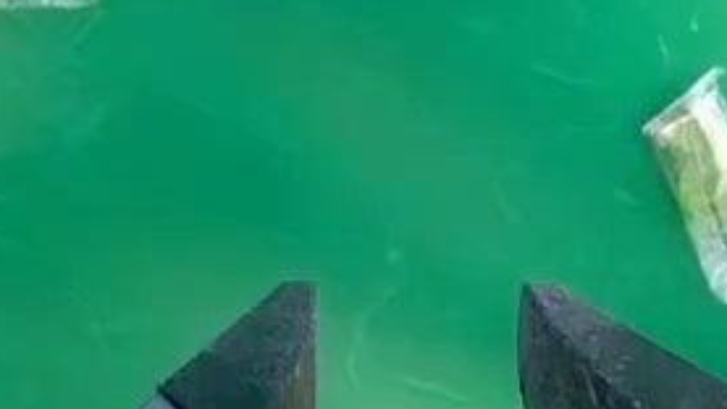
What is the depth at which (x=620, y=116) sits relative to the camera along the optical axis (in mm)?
299

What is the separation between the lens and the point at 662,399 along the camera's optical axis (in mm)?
74

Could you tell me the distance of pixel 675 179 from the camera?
30.1 centimetres

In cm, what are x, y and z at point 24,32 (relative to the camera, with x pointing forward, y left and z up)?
(25.0, 10.0, 5.1)

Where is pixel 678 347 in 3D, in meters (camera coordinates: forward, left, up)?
(0.313, -0.115, -0.052)

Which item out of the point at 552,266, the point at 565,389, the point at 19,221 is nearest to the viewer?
the point at 565,389

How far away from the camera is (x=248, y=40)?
266mm

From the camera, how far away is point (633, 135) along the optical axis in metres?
0.301

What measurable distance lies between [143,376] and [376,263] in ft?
0.270

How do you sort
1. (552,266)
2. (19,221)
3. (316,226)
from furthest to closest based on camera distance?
(552,266) > (316,226) > (19,221)

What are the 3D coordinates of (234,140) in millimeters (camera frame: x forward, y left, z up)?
(268, 40, 20)

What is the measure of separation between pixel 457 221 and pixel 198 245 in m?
0.086

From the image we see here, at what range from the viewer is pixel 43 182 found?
0.256 metres

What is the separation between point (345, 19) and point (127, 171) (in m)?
0.083

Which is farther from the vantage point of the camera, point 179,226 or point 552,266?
point 552,266

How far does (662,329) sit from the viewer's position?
31.1 centimetres

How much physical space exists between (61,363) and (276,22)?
0.125 m

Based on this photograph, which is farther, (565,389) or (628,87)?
(628,87)

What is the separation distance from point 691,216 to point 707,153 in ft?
0.075

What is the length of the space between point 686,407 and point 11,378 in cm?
23.2

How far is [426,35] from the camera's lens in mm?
280

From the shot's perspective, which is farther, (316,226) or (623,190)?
(623,190)

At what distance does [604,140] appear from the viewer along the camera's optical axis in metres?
0.299
